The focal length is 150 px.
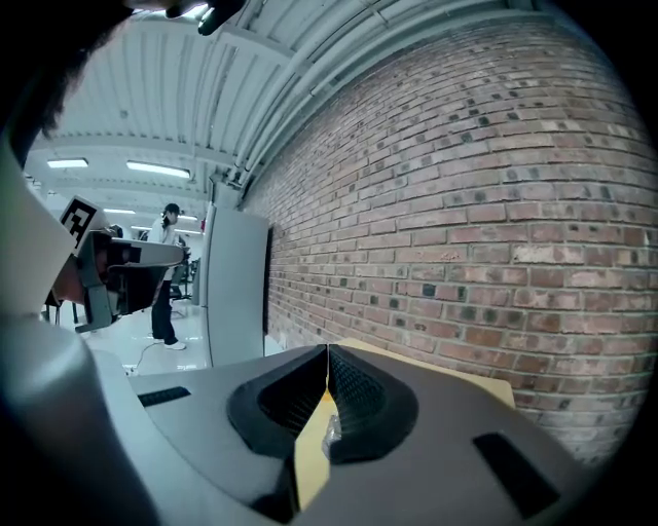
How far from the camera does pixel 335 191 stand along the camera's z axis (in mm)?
817

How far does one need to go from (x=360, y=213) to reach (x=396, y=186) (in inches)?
7.75

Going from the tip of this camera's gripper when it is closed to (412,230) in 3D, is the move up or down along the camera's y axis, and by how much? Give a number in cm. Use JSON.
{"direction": "up", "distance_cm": 18.4}

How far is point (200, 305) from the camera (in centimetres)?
100.8

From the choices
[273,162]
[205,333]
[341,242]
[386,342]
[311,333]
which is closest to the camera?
[386,342]

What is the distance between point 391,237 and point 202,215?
15.786 ft

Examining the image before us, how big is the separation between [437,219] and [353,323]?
533mm

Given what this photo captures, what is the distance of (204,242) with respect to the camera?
3.367 ft

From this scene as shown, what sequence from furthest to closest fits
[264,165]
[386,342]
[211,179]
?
[211,179], [264,165], [386,342]

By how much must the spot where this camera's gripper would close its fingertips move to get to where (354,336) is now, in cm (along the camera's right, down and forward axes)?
(12.2, 25.9, 55.7)

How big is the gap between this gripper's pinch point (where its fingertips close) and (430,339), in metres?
0.501

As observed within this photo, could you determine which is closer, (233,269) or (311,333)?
(311,333)

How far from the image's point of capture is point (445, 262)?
41.5 centimetres

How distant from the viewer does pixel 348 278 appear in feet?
2.347

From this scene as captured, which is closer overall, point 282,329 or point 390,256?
point 390,256

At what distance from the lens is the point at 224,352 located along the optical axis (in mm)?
1113

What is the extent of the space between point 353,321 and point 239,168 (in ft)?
8.877

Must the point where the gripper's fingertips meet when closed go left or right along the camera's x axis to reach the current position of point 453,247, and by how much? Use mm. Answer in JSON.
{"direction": "right", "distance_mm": 390}

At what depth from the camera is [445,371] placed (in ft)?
1.166

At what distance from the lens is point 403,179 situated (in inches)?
20.70

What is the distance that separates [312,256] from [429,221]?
2.167 feet

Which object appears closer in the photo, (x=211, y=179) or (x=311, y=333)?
(x=311, y=333)

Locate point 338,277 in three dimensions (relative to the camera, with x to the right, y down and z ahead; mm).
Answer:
(50, 51, 760)

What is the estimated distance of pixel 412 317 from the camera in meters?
0.482

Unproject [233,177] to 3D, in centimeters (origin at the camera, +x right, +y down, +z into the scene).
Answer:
(-165.0, -157.6, 223.7)

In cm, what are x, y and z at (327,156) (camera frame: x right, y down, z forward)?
(-0.8, -73.7, 90.2)

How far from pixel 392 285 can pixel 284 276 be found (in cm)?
88.4
